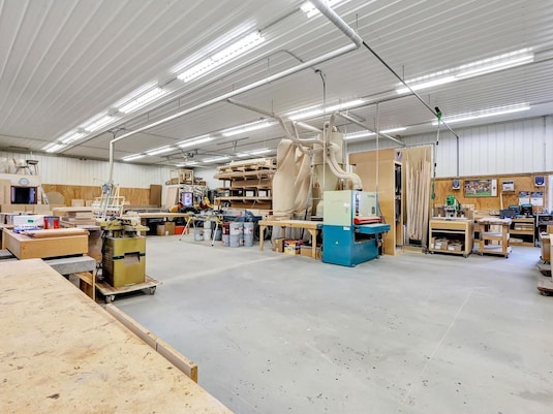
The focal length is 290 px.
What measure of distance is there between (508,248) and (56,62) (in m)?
10.5

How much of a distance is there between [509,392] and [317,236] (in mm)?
5242

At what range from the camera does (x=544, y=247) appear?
17.5 ft

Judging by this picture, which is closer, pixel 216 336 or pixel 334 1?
pixel 216 336

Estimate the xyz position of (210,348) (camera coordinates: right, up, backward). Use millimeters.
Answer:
(-555, -1188, -2385)

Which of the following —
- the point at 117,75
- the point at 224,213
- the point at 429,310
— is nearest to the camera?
the point at 429,310

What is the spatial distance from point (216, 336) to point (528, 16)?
5770mm

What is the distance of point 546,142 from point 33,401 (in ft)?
38.1

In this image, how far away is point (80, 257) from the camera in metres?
2.84

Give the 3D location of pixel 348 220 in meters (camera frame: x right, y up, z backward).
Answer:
(1.38, -0.26, -5.53)

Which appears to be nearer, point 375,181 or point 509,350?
point 509,350

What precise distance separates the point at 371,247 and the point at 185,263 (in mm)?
3857

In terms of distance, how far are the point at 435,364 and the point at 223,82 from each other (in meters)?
6.09

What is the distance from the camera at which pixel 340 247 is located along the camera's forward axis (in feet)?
18.5

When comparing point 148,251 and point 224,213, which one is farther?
point 224,213

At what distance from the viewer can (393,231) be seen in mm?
6729

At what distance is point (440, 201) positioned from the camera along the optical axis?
10167mm

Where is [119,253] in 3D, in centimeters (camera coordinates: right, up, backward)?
(-193, -57, -351)

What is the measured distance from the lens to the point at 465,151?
31.7 feet

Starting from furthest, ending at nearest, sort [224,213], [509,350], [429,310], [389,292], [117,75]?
[224,213] > [117,75] > [389,292] > [429,310] > [509,350]

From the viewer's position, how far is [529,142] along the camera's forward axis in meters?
8.67

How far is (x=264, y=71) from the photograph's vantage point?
5.81 metres

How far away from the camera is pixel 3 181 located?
10.00m
